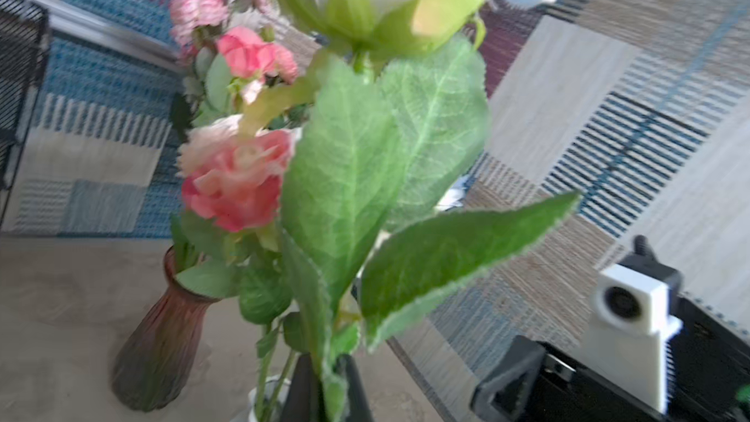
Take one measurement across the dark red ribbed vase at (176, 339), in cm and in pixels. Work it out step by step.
Physical size ≈ 8.3 cm
Edge pixels: (140, 323), (197, 349)
Size in pixels = √((197 − 140)² + (349 − 323)²) = 63 px
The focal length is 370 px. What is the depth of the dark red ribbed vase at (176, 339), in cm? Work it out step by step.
Distance = focal length × physical size ÷ size in pixels = 370 × 8.3 ÷ 63 = 48.7 cm
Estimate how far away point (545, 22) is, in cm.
80.6
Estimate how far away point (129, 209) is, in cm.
75.9
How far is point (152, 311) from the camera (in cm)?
49.8
